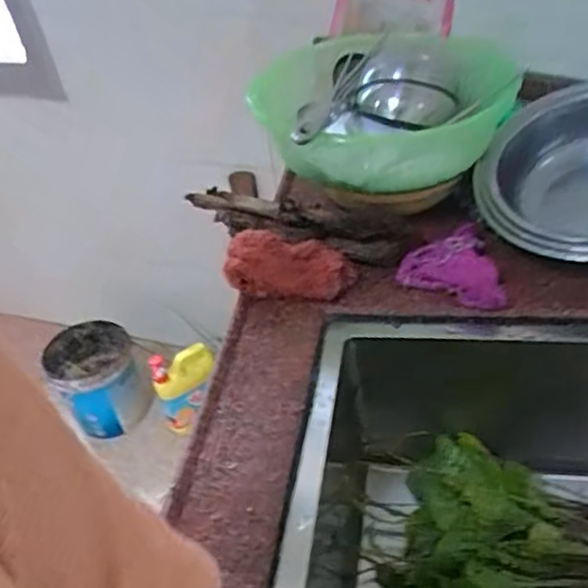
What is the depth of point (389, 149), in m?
0.668
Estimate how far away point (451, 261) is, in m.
0.669
